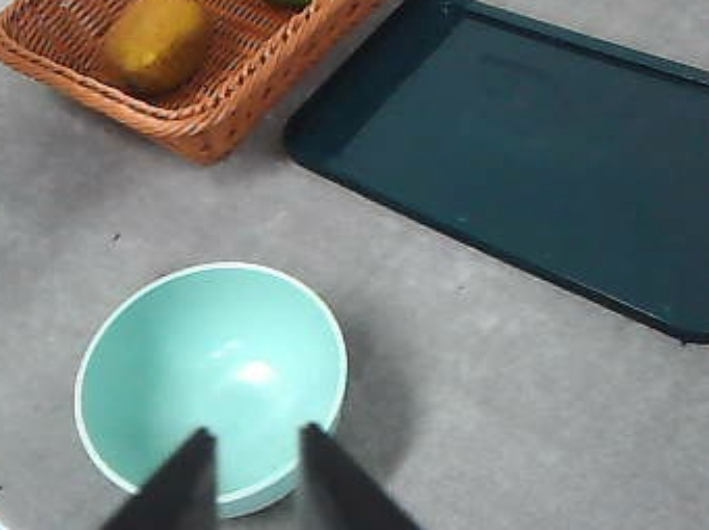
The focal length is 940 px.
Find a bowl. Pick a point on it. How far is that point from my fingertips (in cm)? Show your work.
Where the fingertips would meet: pixel (261, 457), depth ≈ 12.3 cm
Bowl: pixel (211, 379), depth ≈ 45.2 cm
Ahead = object depth - fingertip depth = 45.2 - 12.3 = 32.9 cm
Right of the fingertips ≈ -2.2 cm
Down from the fingertips ≈ 4.1 cm
Distance = √(ahead² + right² + down²) = √(32.9² + (-2.2)² + 4.1²) = 33.2 cm
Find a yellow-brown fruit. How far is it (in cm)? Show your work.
Location: (159, 42)
Opposite edges: (112, 25), (203, 55)
Apparent span = √((203 - 112)² + (55 - 25)²) = 96 px
Actual span ≈ 5.9 cm
Depth = focal length · actual span / apparent span = 940 · 5.9 / 96 = 57.8 cm
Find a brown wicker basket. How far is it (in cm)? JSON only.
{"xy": [221, 111], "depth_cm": 50.0}
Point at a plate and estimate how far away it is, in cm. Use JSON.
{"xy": [570, 152], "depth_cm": 50.4}
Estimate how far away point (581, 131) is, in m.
0.51
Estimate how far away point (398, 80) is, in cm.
56.5
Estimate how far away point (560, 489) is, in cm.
39.8
